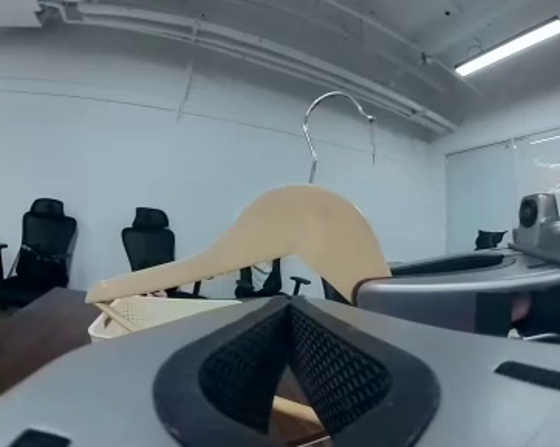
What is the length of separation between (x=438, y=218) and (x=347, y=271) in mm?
4017

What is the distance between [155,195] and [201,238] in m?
0.605

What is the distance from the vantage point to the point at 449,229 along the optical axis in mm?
3103

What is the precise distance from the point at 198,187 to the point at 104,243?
1041 mm

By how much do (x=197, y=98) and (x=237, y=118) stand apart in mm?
480

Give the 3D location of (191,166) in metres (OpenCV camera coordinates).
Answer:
(-0.875, -0.543, 2.155)

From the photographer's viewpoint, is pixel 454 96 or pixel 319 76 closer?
pixel 319 76

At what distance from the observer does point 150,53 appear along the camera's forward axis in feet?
6.282

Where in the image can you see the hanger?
(286, 232)

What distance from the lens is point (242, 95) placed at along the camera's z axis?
2.295m

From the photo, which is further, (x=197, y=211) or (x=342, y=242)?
(x=197, y=211)

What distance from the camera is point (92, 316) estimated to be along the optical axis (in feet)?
2.326

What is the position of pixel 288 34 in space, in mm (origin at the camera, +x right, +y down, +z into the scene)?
(99, -2270, 2262)

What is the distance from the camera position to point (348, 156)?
276.7 cm

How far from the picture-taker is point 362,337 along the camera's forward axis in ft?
0.261

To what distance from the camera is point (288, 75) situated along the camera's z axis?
2475mm

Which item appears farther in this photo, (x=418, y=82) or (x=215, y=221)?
(x=418, y=82)

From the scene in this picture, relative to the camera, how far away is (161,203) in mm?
2076
